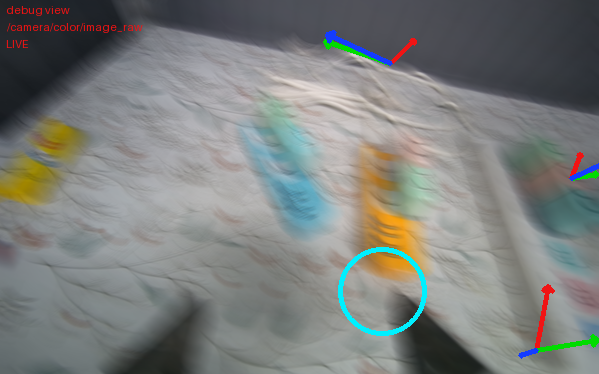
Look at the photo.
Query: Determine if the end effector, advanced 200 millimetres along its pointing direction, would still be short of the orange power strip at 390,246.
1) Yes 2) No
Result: 2) No
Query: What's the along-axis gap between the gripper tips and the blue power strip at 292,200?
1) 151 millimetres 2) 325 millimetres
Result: 1) 151 millimetres
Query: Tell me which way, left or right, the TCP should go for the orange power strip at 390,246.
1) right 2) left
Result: 1) right
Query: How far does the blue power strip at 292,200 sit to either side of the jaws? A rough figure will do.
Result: Left by 6 millimetres.
